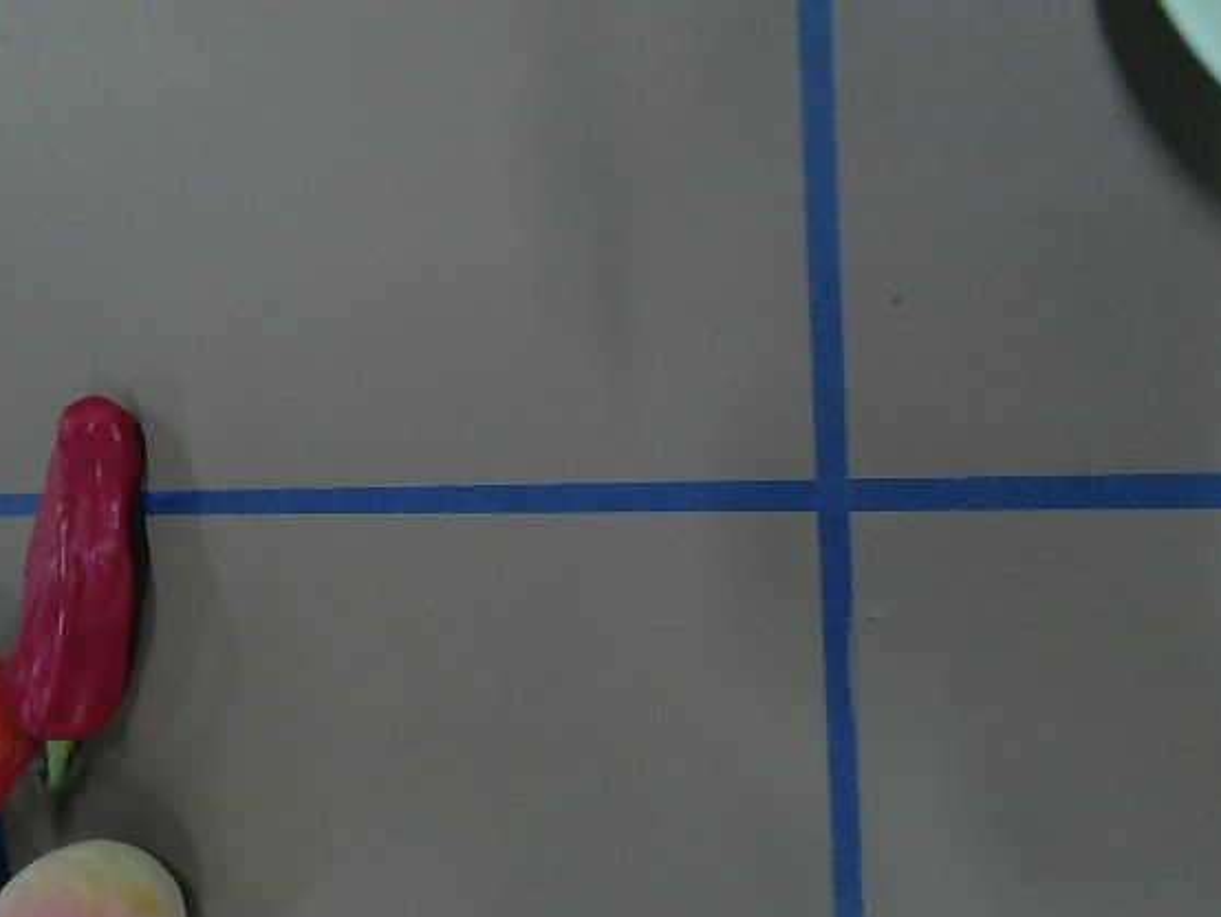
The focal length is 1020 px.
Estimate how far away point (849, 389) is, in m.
0.307
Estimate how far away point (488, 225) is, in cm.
34.1
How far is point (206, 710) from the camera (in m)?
0.416
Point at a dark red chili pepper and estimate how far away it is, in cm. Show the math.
Position in the image: (69, 662)
Endpoints: (60, 739), (98, 397)
Apparent size = sqrt((98 - 60)^2 + (739 - 397)^2) = 344 px
Actual size ≈ 13.7 cm
Depth = focal length * actual size / apparent size = 1020 * 13.7 / 344 = 40.6 cm
